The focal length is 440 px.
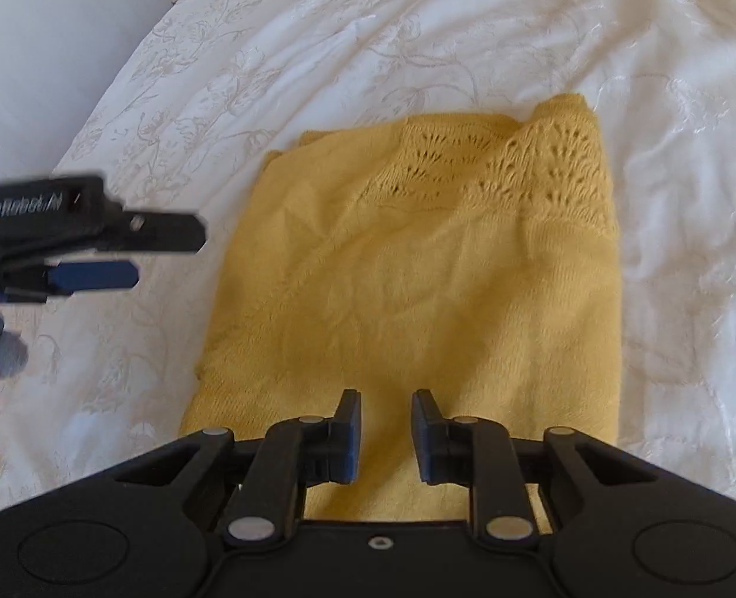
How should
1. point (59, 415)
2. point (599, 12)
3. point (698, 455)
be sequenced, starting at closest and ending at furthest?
1. point (698, 455)
2. point (599, 12)
3. point (59, 415)

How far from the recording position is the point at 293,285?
22.7cm

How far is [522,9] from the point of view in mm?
279

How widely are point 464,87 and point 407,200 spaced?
0.108m

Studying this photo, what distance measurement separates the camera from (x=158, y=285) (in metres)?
0.311

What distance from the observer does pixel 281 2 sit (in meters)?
0.455

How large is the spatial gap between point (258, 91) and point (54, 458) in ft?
1.237

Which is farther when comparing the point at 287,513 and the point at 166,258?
the point at 166,258

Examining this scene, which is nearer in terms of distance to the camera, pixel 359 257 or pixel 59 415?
pixel 359 257

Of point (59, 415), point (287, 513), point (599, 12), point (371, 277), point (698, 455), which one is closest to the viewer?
point (287, 513)

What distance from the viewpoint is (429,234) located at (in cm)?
19.0

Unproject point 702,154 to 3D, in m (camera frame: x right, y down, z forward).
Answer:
(0.177, -0.078, 0.173)

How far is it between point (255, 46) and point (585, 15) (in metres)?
0.339

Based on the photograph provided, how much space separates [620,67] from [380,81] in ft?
0.563

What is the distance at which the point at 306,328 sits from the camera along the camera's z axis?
8.33 inches

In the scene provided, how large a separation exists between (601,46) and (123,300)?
16.17 inches

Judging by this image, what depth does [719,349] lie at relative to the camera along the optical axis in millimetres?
141

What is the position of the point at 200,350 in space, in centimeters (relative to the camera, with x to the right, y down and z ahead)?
(-10.7, 3.3, 26.5)

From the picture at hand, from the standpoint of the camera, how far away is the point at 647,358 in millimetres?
156

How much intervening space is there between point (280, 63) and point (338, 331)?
1.000 feet

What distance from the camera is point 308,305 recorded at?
216 millimetres

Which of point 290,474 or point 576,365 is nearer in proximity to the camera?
point 290,474

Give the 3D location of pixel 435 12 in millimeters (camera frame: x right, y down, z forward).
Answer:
(56, -247, 315)
